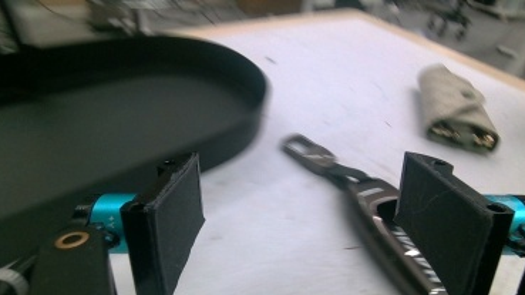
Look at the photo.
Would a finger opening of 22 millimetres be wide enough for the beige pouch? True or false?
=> false
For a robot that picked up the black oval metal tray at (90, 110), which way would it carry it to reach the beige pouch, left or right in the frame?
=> right
